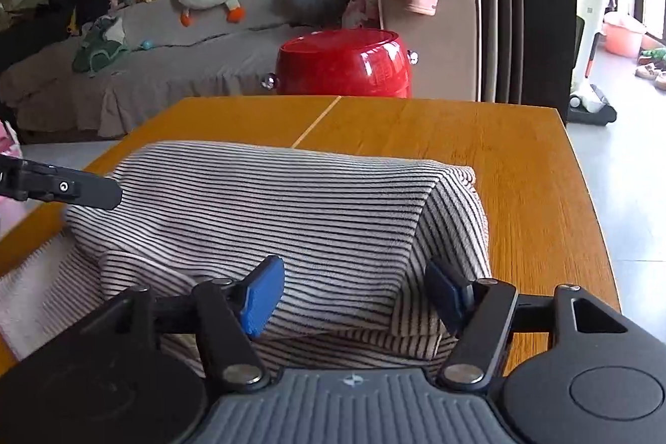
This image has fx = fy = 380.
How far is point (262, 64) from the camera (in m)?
1.145
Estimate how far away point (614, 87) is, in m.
1.526
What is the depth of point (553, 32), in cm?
115.3
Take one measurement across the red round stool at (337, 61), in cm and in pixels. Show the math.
Actual size ≈ 25.6 cm
Edge pixels: (276, 60), (412, 63)
Size in pixels = √((412 − 276)² + (63 − 60)²) = 136 px
